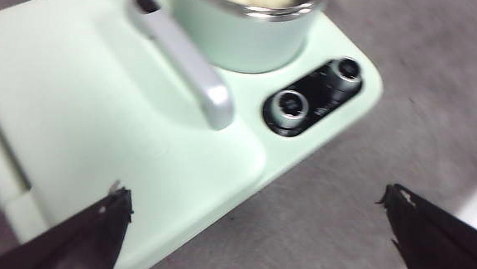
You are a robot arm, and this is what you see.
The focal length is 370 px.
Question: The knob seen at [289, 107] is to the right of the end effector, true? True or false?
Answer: True.

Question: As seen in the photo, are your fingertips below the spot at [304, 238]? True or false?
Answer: False.

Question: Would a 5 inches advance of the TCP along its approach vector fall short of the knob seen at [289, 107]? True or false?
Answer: True.

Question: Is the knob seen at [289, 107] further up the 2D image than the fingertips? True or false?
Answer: True.

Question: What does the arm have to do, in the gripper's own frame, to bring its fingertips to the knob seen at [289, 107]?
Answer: Right: 1.1 inches, then down: 2.1 inches, then forward: 9.2 inches.

